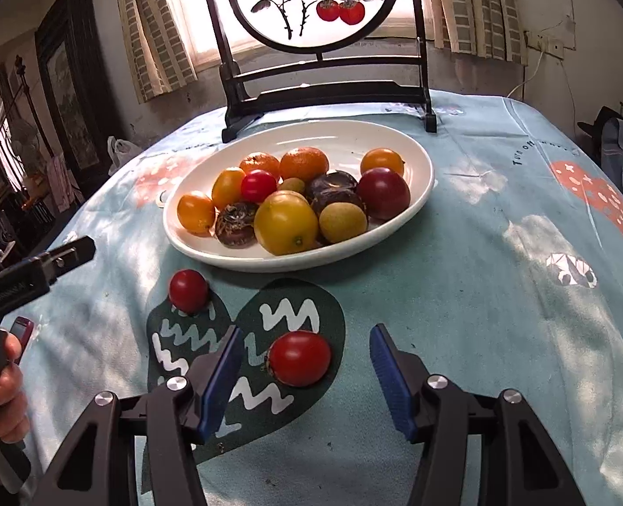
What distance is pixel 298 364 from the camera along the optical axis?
0.405 feet

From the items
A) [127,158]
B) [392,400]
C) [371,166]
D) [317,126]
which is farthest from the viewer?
[127,158]

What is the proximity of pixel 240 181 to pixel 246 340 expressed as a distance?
13.6cm

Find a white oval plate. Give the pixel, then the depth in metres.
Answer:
(418, 153), 0.233 metres

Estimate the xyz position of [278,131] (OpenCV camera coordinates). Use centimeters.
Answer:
(-4.3, -16.1, 33.2)

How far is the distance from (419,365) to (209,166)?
12.00 inches

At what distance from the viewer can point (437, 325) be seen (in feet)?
0.47

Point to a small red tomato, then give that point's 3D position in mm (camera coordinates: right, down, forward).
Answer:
(258,185), at (-43, -56, 214)

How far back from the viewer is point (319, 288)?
0.17 m

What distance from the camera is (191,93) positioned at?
1.05 m

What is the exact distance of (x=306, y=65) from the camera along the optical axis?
0.38 meters

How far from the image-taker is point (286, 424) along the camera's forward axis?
12.0 cm

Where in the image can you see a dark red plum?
(383,193)

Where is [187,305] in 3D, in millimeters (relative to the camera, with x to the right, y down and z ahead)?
(-86, 36, 170)

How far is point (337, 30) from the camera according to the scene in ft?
1.05

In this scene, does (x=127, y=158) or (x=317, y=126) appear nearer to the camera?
(x=317, y=126)

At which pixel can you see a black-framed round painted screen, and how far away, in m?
(321, 85), 0.407 m

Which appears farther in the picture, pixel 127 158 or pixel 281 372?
pixel 127 158

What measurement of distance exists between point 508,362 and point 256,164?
10.17 inches

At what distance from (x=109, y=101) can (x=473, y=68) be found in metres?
1.83

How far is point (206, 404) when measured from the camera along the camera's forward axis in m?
0.07
